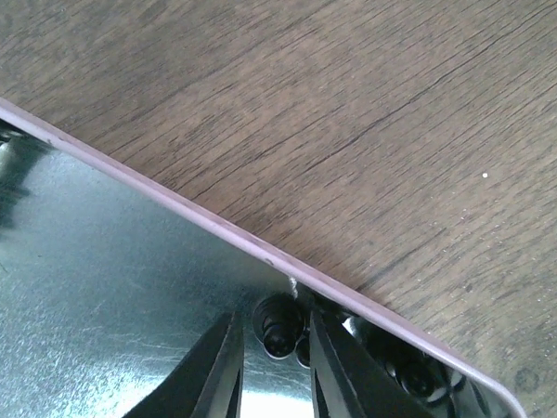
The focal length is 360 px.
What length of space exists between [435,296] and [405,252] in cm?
1.7

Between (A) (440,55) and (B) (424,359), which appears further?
(A) (440,55)

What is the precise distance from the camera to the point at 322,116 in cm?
12.1

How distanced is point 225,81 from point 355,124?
0.150ft

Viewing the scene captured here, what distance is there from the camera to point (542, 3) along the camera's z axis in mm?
126

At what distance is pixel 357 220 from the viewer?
0.391 feet

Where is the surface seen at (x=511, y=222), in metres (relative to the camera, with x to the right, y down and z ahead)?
(0.077, 0.004, 0.121)

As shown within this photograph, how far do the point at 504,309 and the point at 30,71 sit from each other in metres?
0.176

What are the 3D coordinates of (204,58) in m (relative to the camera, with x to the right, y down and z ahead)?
(-0.025, -0.051, 0.120)

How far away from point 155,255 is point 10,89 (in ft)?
0.243

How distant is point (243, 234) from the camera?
0.381 feet

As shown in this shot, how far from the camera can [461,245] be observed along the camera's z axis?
0.394 feet

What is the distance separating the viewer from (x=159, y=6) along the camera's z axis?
0.120 m

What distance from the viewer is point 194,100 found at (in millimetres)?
119

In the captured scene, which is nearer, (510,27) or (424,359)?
(424,359)

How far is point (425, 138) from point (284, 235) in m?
0.057

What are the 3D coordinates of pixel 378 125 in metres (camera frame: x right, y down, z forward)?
(0.033, -0.028, 0.121)

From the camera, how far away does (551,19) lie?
126mm

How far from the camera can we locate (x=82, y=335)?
0.370ft

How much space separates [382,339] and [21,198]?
0.394 ft
